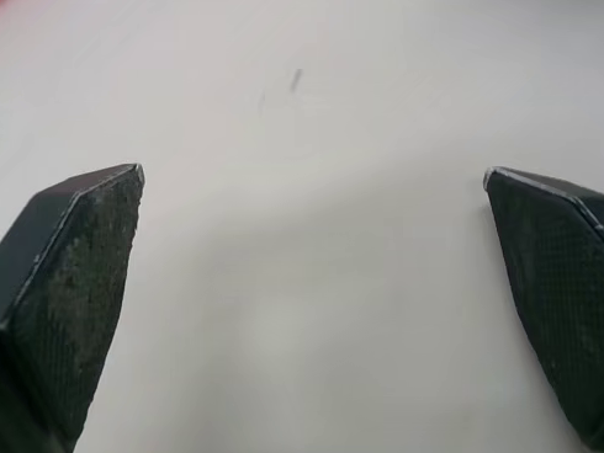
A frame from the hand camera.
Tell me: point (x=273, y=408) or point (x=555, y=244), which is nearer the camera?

point (x=555, y=244)

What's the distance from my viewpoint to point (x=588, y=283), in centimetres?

6.7

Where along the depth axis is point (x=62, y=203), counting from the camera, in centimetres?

6.8

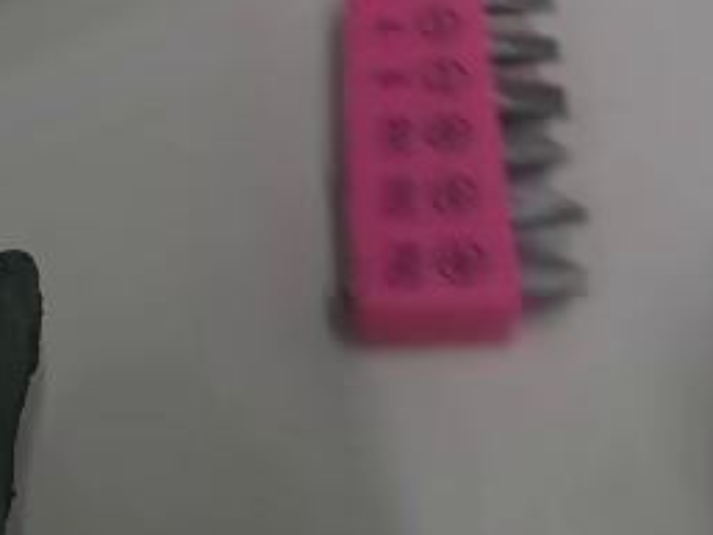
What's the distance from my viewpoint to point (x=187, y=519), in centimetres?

9.7

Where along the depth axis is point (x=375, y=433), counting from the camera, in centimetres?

10.1

